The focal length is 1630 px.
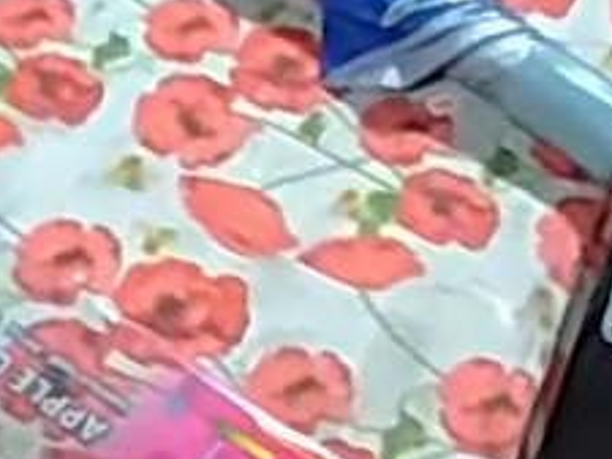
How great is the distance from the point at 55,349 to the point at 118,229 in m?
0.059

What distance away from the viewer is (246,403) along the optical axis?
0.603 meters

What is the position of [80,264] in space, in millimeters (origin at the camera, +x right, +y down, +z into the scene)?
(-88, 14, 635)

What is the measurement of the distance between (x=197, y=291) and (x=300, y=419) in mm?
67

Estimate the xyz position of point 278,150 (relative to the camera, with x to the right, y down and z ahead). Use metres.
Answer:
(-0.011, -0.032, 0.669)

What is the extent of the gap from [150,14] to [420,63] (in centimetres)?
12.5

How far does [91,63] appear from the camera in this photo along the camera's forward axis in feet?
2.299

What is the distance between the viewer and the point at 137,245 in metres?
0.643

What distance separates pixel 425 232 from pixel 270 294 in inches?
2.73

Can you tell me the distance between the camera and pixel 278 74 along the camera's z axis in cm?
69.4

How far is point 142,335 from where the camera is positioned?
2.025 ft

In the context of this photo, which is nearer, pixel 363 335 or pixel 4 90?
pixel 363 335

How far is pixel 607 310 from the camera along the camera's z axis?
0.691 m

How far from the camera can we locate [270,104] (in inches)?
26.92

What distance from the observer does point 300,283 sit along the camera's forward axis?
2.066 ft

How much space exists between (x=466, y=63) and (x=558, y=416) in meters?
0.148

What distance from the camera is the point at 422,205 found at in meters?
0.655

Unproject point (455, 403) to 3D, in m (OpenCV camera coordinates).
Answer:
(0.055, 0.064, 0.601)

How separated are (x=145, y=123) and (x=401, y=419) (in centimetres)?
17.3
